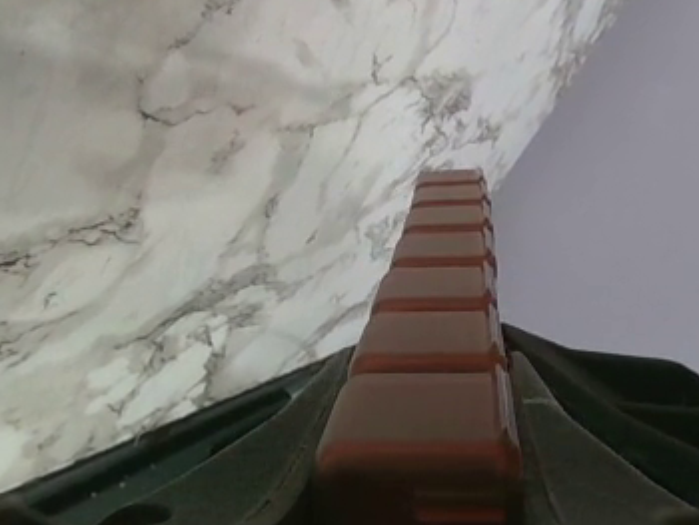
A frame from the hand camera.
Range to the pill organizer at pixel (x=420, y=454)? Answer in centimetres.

Approx. 8.6 cm.

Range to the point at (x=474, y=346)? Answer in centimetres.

Approx. 11.2 cm.

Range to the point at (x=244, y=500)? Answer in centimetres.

Approx. 8.0 cm.

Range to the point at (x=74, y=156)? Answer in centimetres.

Approx. 20.1 cm.

